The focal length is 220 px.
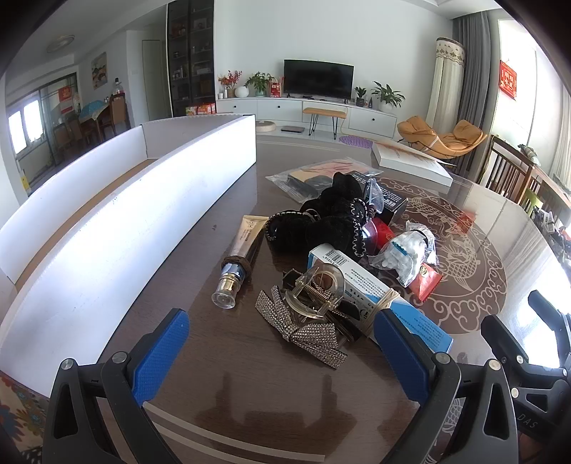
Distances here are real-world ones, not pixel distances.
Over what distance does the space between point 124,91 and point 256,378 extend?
4912 mm

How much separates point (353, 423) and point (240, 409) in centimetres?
8.4

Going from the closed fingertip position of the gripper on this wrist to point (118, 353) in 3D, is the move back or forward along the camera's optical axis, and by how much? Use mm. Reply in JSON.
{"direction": "back", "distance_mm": 68}

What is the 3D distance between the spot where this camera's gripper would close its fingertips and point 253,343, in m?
0.061

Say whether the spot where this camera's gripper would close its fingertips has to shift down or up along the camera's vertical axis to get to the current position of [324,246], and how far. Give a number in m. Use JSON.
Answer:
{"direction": "up", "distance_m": 0.035}

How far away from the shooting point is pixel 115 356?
0.061m

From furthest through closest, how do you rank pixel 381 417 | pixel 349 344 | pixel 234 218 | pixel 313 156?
pixel 313 156 → pixel 234 218 → pixel 349 344 → pixel 381 417

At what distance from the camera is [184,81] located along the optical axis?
7.828ft

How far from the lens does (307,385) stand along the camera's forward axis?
0.142 m

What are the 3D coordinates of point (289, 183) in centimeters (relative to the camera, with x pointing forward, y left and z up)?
(33.5, -1.5, 10.0)

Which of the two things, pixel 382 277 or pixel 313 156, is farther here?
pixel 313 156

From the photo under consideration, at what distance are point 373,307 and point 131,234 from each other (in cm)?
21.2

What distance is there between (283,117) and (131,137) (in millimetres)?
2604

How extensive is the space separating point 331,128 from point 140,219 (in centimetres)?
279.6

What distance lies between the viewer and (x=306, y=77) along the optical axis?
7.186 feet

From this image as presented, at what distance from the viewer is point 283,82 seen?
2298 millimetres

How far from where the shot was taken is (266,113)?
250.9cm

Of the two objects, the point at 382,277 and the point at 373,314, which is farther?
the point at 382,277

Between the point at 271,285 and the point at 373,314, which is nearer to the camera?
the point at 373,314

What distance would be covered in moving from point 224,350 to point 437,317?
21.0 centimetres

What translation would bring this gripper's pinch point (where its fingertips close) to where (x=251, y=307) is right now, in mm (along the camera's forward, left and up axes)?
(61, 25, -19)

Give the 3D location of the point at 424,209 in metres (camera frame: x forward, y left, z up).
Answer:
(0.323, -0.256, 0.067)

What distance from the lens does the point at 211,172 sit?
27.7 cm

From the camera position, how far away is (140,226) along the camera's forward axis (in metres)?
0.178

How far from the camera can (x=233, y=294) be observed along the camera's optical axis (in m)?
0.180

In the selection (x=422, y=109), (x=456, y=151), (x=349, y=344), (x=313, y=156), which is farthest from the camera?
(x=422, y=109)

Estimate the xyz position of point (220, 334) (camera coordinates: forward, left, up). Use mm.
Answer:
(170, 50, -73)
